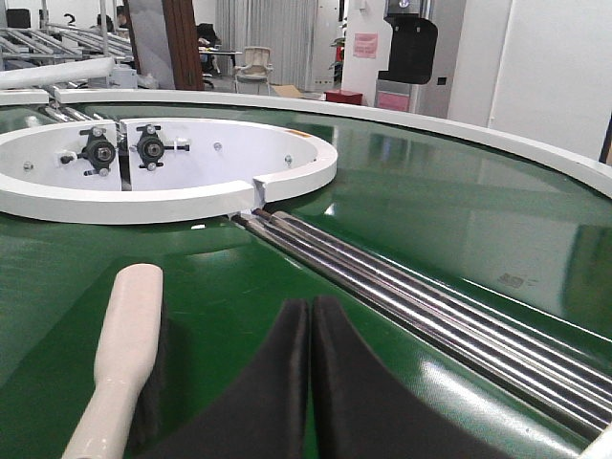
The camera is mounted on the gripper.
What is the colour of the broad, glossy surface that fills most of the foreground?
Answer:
The surface is dark green.
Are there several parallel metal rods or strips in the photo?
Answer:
Yes, there are.
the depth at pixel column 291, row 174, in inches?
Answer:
29.7 inches.
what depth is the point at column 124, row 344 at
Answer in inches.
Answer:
11.9 inches.
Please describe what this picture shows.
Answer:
The picture shows a glossy surface with a white curved-edged structure, parallel metallic strips and a pale rounded bar, with a room containing a chair in the background.
